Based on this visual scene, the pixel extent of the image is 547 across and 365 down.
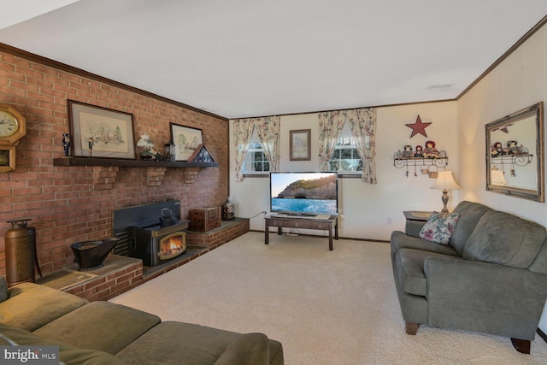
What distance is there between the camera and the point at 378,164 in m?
4.72

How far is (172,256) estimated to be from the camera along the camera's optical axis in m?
3.62

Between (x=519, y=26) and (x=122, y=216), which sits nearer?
(x=519, y=26)

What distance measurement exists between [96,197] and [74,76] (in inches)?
54.1

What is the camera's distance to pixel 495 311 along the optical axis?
1.93m

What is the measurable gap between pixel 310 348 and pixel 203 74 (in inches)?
119

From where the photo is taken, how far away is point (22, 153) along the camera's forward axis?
2.46 meters

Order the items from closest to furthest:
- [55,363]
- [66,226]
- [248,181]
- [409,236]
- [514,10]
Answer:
[55,363], [514,10], [66,226], [409,236], [248,181]

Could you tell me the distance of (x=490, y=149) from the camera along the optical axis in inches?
119

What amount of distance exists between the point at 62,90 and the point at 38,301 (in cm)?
219

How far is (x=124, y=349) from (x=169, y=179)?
313cm

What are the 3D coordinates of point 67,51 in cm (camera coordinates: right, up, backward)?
(-198, 126, -249)

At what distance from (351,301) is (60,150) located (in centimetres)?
343

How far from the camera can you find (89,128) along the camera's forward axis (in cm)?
303

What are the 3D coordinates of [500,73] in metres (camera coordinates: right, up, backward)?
(2.44, 1.17, -2.80)

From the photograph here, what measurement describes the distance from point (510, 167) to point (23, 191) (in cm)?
474

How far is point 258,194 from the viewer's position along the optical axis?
5.60 metres

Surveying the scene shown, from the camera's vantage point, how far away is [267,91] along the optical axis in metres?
3.77

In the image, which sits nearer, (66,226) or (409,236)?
(66,226)

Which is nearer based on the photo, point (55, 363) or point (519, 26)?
point (55, 363)

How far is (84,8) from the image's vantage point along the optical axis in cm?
182

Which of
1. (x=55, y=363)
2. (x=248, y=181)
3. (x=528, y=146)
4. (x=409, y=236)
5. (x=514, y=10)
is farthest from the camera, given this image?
(x=248, y=181)

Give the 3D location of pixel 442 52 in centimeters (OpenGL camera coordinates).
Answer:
(168, 129, -259)
